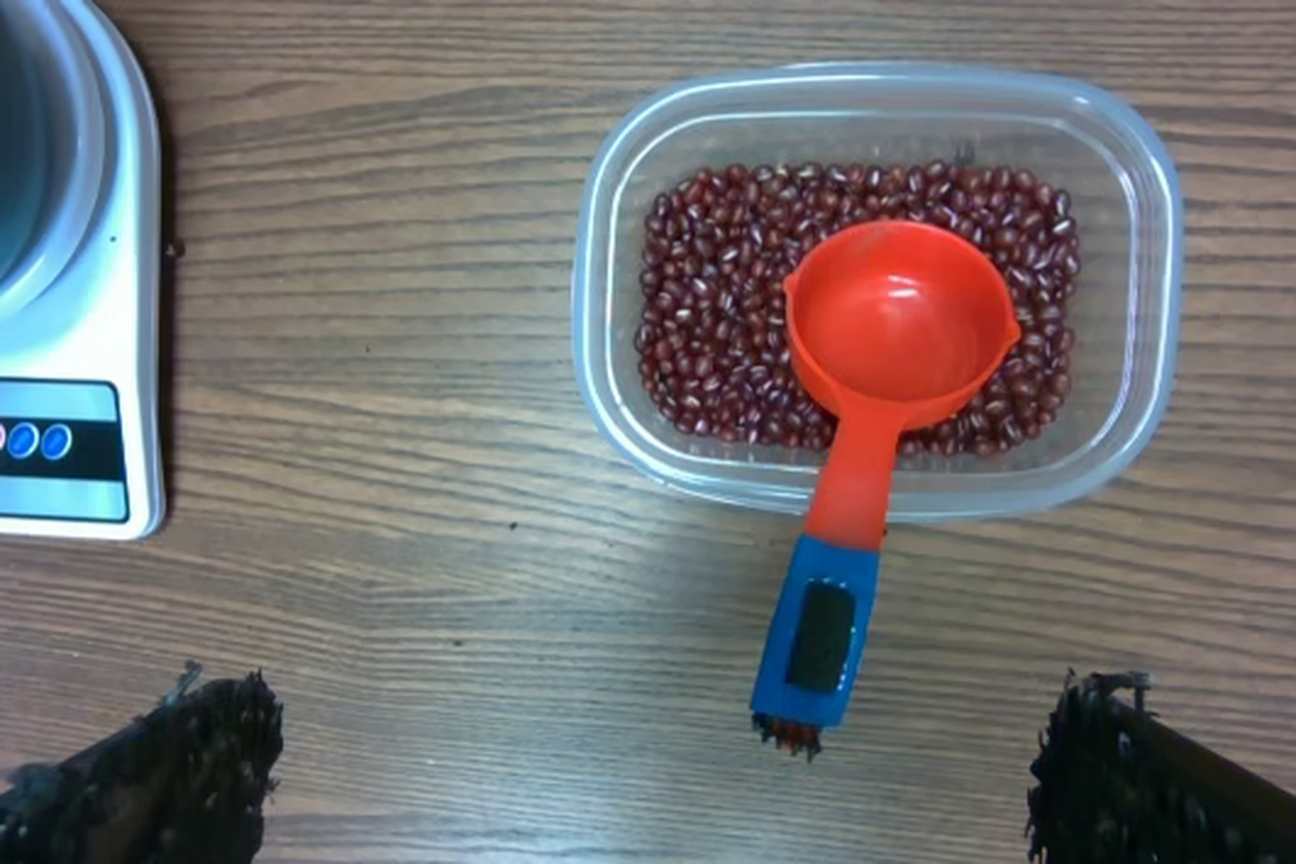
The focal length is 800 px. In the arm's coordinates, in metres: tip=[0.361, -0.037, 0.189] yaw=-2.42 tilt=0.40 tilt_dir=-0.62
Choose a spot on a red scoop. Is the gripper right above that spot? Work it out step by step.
Red scoop: at (899, 318)
Spot straight below the gripper: (722, 510)
Offset right in the picture: about 0.057 m
Offset up in the picture: about 0.066 m
Picture right, in the arm's axes = (cos(yaw), sin(yaw)) = (cos(-2.42), sin(-2.42)) = (-0.751, -0.661)
Picture up, in the arm's axes = (-sin(yaw), cos(yaw)) = (0.661, -0.751)
Move = offset right * picture right + offset up * picture up = 0.057 * (-0.751, -0.661) + 0.066 * (0.661, -0.751) = (0.001, -0.087) m
Goal = tip + move = (0.361, -0.037) + (0.001, -0.087) = (0.362, -0.124) m
Distance to move = sqrt(0.001^2 + (-0.087)^2) = 0.087 m
Lined up (within 0.02 m)? 0.087 >= 0.02, so no
